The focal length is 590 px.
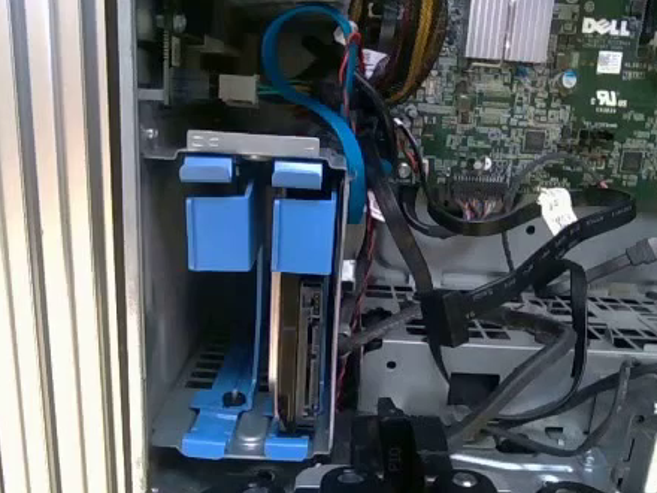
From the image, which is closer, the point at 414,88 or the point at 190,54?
the point at 190,54

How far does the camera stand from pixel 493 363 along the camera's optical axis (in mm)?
277

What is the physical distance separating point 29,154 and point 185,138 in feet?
0.621

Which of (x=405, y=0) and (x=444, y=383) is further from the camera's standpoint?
(x=444, y=383)

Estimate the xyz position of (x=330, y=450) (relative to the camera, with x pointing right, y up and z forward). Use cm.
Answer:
(0.1, -7.9, 22.8)

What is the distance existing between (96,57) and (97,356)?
18.9 centimetres

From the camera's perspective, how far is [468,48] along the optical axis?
0.311 meters

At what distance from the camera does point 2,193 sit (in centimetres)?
36.6

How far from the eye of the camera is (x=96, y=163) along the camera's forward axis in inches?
14.17

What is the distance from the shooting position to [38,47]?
13.49 inches

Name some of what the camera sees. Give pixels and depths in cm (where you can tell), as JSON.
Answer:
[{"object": "blue cable", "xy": [269, 48]}, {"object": "disk", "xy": [300, 353], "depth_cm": 22.2}]

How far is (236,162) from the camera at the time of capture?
207 mm

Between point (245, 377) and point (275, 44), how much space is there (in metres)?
0.153

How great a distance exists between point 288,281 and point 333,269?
0.017m

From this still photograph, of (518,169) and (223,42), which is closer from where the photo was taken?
(223,42)

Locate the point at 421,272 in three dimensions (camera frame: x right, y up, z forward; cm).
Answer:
(4.0, -1.1, 25.0)

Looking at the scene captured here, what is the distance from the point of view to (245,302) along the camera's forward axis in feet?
1.139

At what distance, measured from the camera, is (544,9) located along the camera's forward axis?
303 millimetres
